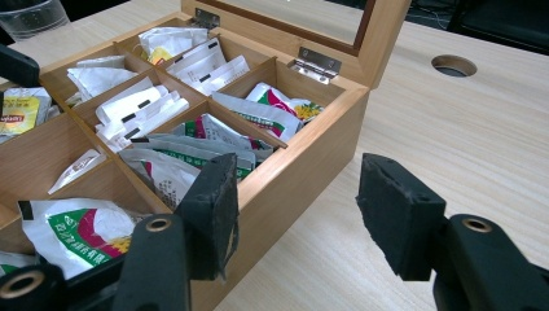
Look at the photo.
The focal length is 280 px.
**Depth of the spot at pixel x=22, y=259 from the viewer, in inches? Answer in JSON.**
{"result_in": 5.4}

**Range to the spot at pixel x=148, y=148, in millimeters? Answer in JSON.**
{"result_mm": 162}

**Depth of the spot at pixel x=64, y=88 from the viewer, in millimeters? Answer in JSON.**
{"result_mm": 244}

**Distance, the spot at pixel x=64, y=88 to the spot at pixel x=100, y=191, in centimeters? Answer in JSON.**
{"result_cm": 13.9}

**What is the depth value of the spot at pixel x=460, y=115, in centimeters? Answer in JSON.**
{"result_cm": 28.1}

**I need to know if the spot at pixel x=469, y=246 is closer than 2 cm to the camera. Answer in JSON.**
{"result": false}

